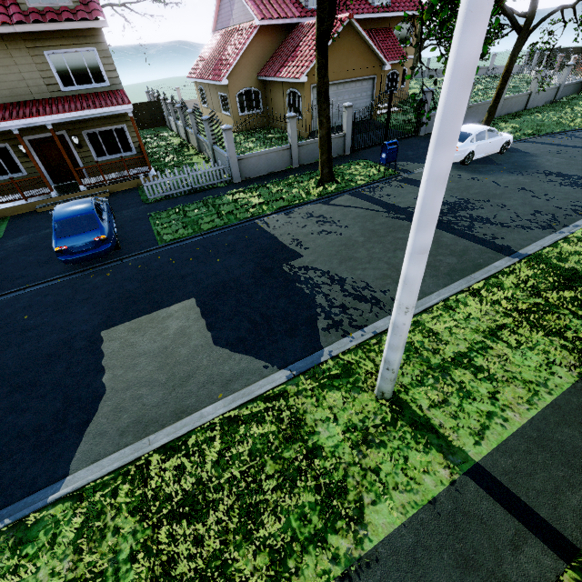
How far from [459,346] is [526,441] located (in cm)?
196

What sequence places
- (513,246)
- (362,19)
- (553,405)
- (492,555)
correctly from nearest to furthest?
(492,555) < (553,405) < (513,246) < (362,19)

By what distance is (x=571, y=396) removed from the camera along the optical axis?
5016mm

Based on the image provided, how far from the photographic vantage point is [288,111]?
20406 mm

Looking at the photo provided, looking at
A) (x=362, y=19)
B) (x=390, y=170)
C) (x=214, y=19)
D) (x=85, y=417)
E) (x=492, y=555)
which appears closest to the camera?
(x=492, y=555)

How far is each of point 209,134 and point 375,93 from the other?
1238 centimetres

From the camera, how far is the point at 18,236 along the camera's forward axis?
1153cm

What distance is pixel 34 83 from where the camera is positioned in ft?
41.2

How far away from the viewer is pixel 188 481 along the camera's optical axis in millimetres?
4531

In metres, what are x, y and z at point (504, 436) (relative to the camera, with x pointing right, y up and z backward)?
(3.38, -2.30, -4.62)

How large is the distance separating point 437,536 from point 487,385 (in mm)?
2737

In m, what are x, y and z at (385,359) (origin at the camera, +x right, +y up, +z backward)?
(1.49, -1.09, -4.61)

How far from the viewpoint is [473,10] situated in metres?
2.03

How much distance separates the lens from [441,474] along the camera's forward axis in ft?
14.1

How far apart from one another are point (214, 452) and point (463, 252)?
844 cm

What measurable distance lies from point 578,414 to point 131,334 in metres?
8.99

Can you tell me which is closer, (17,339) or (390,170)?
(17,339)

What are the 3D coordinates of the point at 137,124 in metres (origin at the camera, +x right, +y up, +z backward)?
(-13.91, 15.15, -26.42)

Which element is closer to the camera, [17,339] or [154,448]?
[154,448]

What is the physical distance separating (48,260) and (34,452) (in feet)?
24.2

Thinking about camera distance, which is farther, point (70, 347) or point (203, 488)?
point (70, 347)

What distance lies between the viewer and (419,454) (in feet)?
14.8

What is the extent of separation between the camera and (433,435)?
472cm
